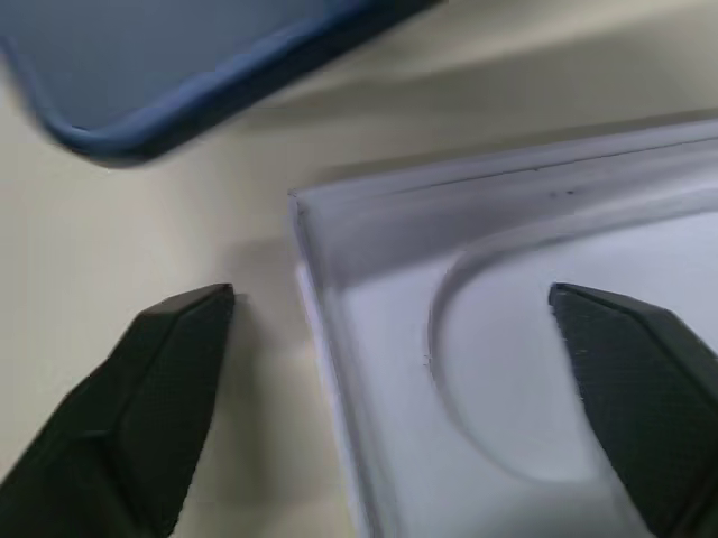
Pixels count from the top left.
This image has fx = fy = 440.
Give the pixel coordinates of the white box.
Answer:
column 504, row 369
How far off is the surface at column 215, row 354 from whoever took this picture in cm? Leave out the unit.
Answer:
8.8
